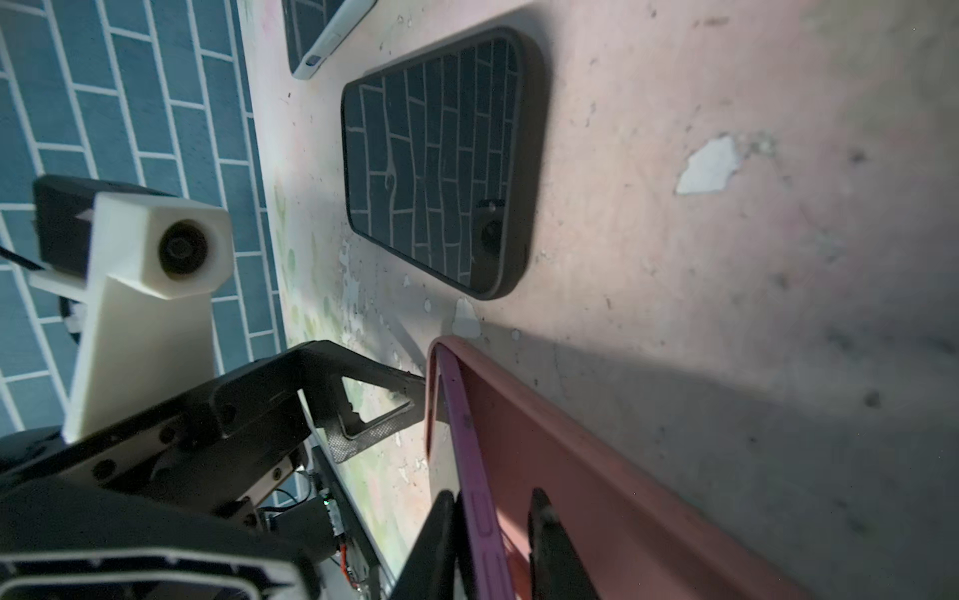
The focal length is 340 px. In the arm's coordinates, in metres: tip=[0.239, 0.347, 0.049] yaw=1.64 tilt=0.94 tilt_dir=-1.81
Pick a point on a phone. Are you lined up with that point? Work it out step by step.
Phone: at (444, 117)
Spot straight below the gripper: (564, 457)
Error right in the picture ≈ -0.049 m
Error up in the picture ≈ 0.107 m
Picture right, in the arm's axes = (cos(yaw), sin(yaw)) = (cos(1.64), sin(1.64)) = (-0.069, 0.998)
Picture up, in the arm's axes = (-sin(yaw), cos(yaw)) = (-0.998, -0.069)
Move = error right × picture right + error up × picture up = -0.049 × (-0.069, 0.998) + 0.107 × (-0.998, -0.069) = (-0.103, -0.056) m
Goal = tip + move = (0.239, 0.347) + (-0.103, -0.056) = (0.136, 0.291) m
Distance to move = √((-0.103)² + (-0.056)²) = 0.117 m
Lined up (within 0.02 m)? 0.117 ≥ 0.02, so no
